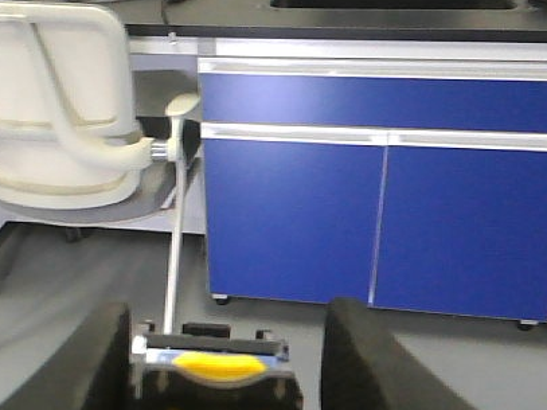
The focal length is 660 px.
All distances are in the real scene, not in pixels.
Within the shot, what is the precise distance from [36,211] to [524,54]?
3.341ft

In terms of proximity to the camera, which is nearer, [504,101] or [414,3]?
[504,101]

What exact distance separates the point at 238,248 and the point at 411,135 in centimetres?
48.2

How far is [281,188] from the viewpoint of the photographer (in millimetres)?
1484

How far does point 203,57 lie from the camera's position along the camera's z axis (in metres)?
1.331

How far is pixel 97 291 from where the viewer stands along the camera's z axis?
178.9cm

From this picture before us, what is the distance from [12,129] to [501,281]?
3.646 ft

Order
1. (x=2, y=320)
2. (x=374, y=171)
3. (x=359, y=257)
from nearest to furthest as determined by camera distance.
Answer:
(x=374, y=171), (x=359, y=257), (x=2, y=320)

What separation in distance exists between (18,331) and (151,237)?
20.26 inches

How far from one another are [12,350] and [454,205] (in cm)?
108.2

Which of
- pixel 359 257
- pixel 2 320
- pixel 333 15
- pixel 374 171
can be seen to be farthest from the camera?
pixel 2 320

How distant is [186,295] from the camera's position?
5.849ft

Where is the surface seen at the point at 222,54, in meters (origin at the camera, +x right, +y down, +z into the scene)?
(-0.102, -0.302, 1.322)

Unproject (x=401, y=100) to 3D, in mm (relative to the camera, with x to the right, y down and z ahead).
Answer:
(255, -210, 1349)

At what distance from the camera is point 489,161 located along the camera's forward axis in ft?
4.628

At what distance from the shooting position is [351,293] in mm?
1622

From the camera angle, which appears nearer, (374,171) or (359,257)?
(374,171)

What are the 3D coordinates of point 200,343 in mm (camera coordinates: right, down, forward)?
(-11, 21, 103)

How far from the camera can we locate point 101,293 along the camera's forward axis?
1784 millimetres

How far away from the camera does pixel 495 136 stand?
1380mm

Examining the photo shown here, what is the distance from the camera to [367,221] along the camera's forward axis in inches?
59.51

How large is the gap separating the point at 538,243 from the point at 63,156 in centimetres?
102.7

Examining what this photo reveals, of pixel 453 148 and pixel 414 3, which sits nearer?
pixel 453 148
